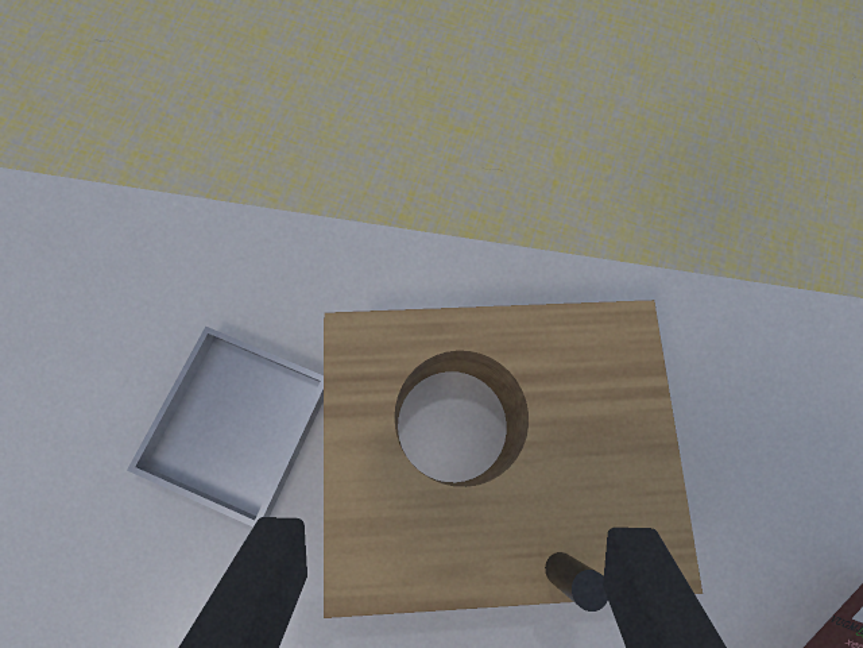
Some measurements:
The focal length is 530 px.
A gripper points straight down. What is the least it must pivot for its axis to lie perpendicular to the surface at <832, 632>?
about 90 deg

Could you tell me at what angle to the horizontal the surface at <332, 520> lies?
about 1 deg

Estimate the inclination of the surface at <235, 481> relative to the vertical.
about 90 deg

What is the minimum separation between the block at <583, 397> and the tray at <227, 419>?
about 4 millimetres

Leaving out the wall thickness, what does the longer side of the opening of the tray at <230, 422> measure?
about 68 millimetres

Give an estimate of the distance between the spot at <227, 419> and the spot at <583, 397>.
about 166 millimetres

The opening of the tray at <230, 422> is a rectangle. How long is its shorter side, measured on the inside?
about 60 millimetres

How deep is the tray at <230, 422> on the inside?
about 10 millimetres

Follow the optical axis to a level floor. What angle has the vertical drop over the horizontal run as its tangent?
about 75 deg

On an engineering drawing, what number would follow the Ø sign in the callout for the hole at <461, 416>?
about 54 millimetres

